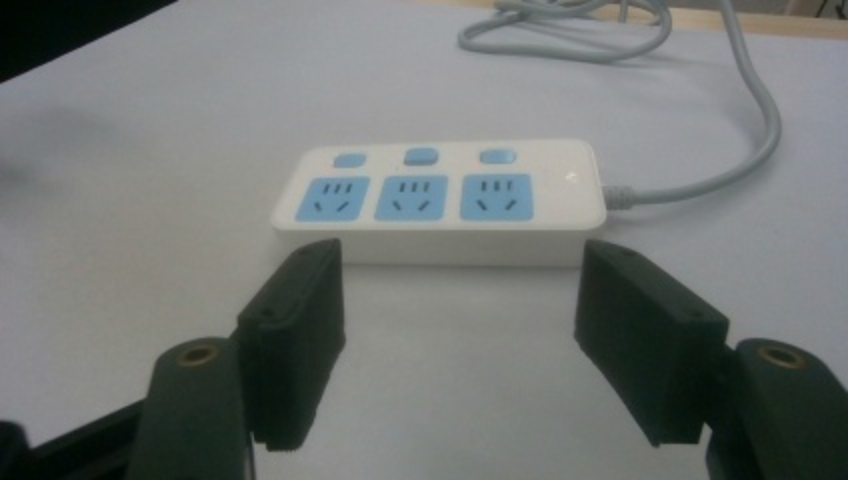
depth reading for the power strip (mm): 211
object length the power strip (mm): 163
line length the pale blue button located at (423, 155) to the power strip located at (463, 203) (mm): 44
